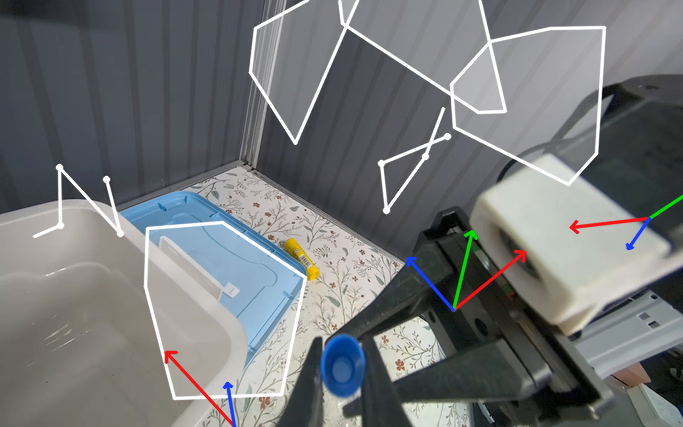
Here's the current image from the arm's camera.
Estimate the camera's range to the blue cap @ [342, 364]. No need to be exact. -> 77 millimeters
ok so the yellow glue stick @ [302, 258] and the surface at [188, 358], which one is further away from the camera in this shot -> the yellow glue stick @ [302, 258]
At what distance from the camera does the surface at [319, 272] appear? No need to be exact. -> 521 millimeters
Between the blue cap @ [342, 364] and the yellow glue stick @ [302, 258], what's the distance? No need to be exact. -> 431 millimeters
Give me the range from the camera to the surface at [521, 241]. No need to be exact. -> 65 millimeters
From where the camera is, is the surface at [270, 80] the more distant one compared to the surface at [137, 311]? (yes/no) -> yes
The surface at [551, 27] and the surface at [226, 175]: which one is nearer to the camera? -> the surface at [551, 27]
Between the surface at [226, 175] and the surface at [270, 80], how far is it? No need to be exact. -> 270 millimeters
